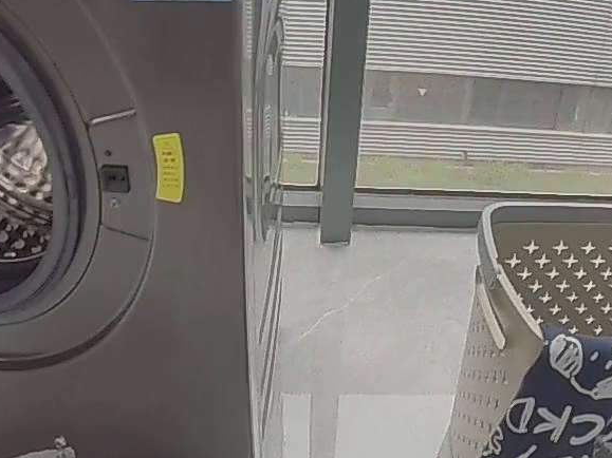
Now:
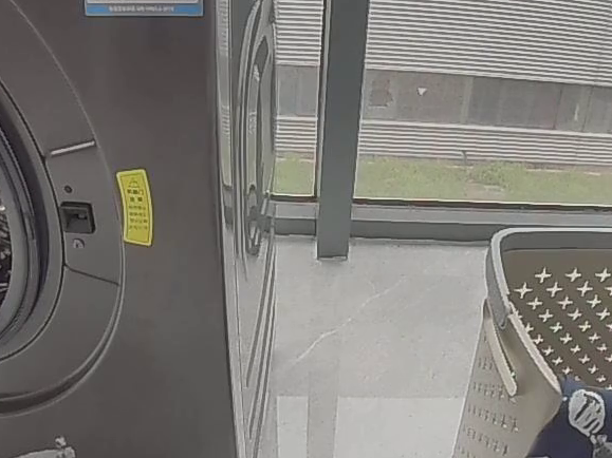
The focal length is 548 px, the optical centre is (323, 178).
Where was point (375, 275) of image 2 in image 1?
[376, 259]
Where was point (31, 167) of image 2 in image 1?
[74, 133]
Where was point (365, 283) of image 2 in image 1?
[366, 266]
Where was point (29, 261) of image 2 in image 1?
[68, 219]
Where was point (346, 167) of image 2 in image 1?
[348, 160]
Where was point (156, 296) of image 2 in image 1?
[180, 257]
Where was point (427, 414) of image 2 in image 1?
[426, 385]
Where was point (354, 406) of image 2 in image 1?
[357, 378]
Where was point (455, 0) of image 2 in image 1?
out of view
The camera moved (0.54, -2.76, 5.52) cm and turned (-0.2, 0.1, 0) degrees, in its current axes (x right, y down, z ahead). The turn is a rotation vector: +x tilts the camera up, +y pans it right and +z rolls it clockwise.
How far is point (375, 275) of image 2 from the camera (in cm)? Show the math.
In image 1: (376, 259)
Lens distortion: small
With the camera's turn undone = (376, 259) rotated by (0.2, -0.1, 0) degrees = (375, 257)
Disparity in y = 257 − 275 = -18 px
Pixels from centre = 257 − 178 = 79 px
Depth = (focal length × move down − pixels from centre × move ahead) / disparity = (548 × (-2.76) − 79 × 5.52) / (-18) = (-1512.48 − 436.08) / (-18) = -1948.56 / (-18) = 108.3 cm
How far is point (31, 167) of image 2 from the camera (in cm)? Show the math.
In image 1: (74, 133)
Lens distortion: too large to triangulate
Estimated depth ≈ 33.6 cm
